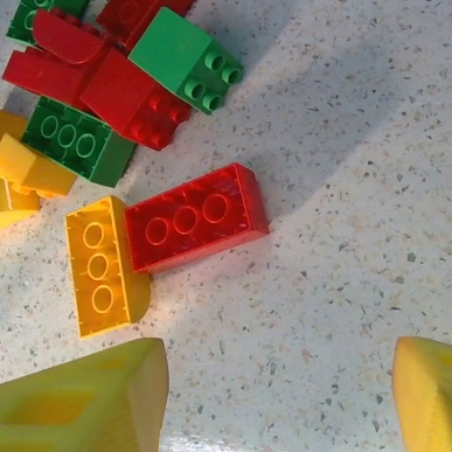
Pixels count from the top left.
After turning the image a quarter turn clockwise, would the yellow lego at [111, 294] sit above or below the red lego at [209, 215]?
above

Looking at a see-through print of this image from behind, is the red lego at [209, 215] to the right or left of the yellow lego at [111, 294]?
left

